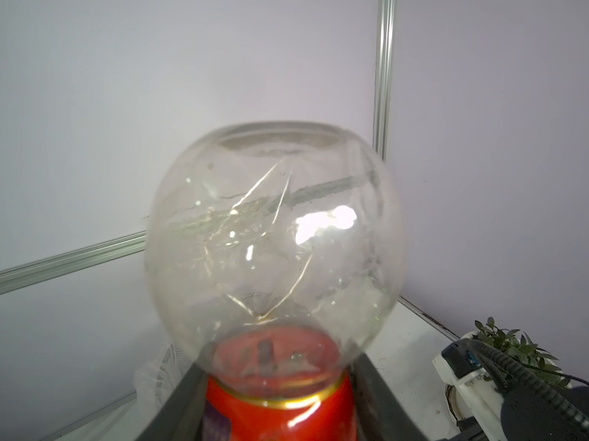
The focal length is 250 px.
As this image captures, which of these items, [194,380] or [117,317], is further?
[117,317]

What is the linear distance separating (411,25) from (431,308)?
2.547 feet

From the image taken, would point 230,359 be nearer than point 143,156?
Yes

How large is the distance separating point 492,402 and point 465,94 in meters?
0.585

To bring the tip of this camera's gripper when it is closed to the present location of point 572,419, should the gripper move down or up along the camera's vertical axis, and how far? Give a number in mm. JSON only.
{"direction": "down", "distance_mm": 78}

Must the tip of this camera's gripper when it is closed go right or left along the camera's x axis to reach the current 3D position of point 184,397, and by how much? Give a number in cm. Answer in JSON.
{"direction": "left", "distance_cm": 2.4}

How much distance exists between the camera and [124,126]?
0.467 m

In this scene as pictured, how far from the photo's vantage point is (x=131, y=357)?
62.5 cm

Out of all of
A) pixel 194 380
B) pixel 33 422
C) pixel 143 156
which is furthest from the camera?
pixel 33 422

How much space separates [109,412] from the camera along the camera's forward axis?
0.610 m

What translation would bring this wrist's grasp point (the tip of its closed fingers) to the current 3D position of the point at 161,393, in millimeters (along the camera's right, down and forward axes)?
(-187, 184, 257)

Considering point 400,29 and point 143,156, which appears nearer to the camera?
point 143,156

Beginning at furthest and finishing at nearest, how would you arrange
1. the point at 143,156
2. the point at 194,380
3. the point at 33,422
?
the point at 33,422 → the point at 143,156 → the point at 194,380

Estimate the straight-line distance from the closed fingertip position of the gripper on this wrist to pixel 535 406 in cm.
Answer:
23.5

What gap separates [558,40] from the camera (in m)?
0.450

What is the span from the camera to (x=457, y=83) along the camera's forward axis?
59.5 centimetres

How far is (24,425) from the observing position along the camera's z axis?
0.544 meters

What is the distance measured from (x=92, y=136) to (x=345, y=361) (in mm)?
572

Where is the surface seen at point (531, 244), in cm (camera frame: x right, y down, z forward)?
(51.5, 4.8, 56.6)

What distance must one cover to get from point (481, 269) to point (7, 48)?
1.050m

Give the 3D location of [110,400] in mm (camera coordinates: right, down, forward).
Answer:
(-482, 439, 632)

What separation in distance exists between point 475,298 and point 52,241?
1.012 meters

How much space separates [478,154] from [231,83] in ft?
1.941

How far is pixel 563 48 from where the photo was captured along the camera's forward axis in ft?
1.472

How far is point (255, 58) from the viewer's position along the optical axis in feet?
1.811

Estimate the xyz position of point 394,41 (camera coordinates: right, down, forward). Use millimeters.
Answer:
(275, -465, 692)

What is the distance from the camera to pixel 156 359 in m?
0.390
